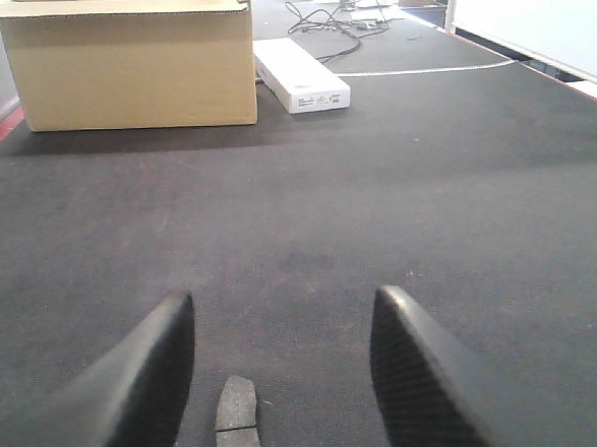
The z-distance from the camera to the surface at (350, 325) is 0.51 m.
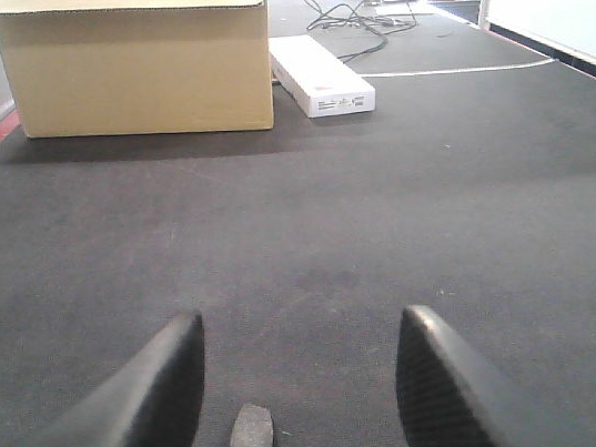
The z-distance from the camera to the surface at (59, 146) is 0.97 m.
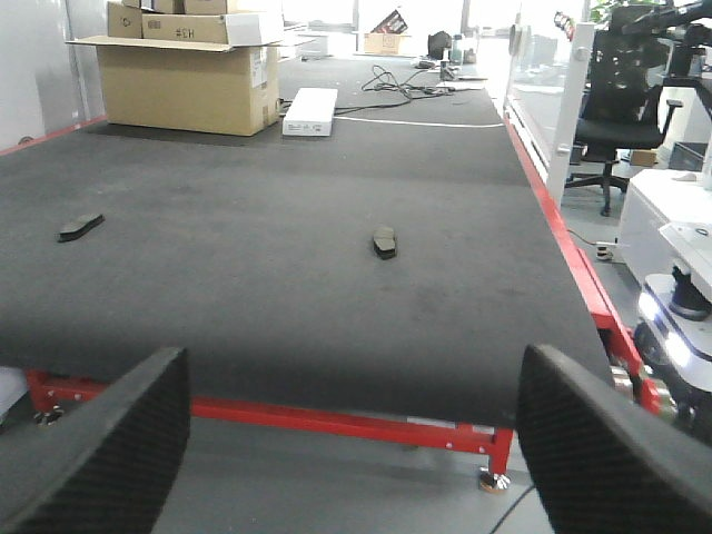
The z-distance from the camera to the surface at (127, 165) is 1.07 m.
